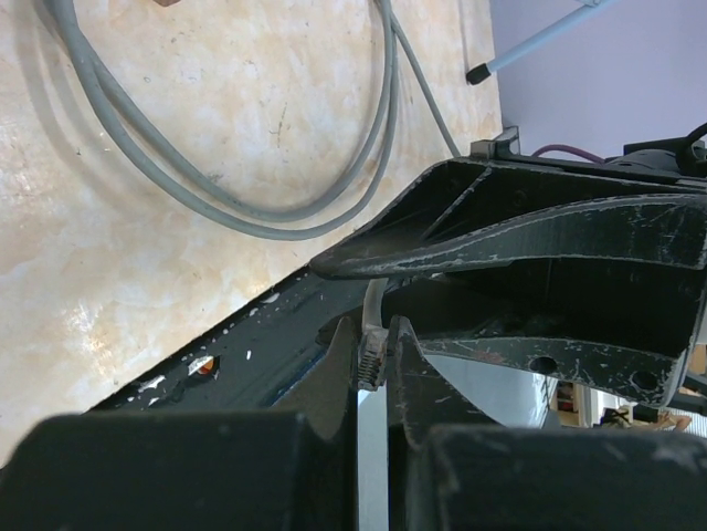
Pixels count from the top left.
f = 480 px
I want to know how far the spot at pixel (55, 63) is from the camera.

207 mm.

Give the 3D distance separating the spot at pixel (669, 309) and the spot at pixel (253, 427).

163 mm.

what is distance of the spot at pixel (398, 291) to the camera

193 mm.

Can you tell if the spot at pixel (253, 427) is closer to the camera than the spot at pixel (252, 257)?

Yes.

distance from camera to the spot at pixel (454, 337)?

165 mm.

